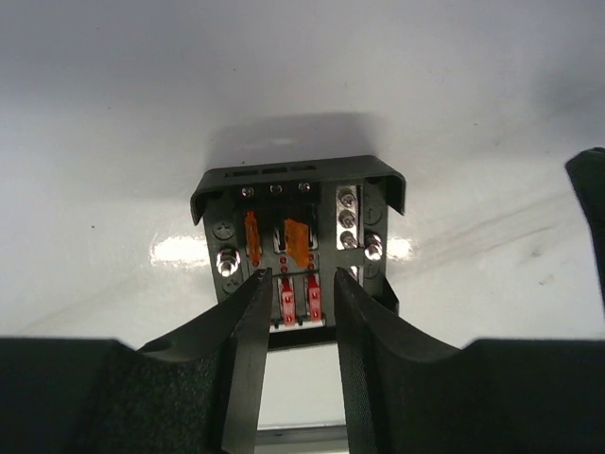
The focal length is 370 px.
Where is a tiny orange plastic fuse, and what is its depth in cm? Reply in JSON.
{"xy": [295, 231], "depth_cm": 16.2}
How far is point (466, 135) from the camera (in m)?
0.179
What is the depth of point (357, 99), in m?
0.168
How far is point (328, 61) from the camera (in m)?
0.160
